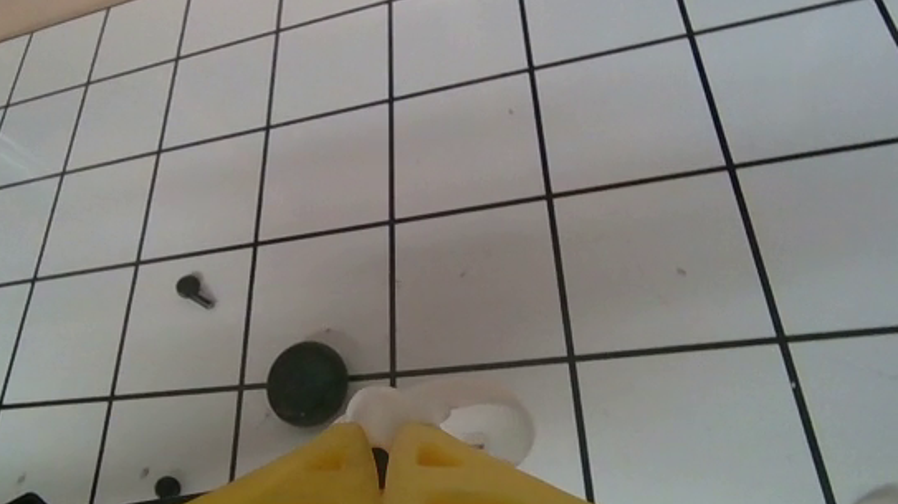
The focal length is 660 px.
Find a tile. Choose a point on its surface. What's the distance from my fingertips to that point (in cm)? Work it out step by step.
Where the fingertips would meet: at (382, 465), depth ≈ 9.3 cm
Tile: at (705, 420), depth ≈ 31.1 cm
Ahead = object depth − fingertip depth = 31.1 − 9.3 = 21.8 cm
Right of the fingertips ≈ 16.0 cm
Down from the fingertips ≈ 5.9 cm
Distance = √(ahead² + right² + down²) = √(21.8² + 16.0² + 5.9²) = 27.7 cm
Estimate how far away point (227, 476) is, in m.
0.384
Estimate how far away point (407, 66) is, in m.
0.480
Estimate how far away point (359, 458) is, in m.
0.080
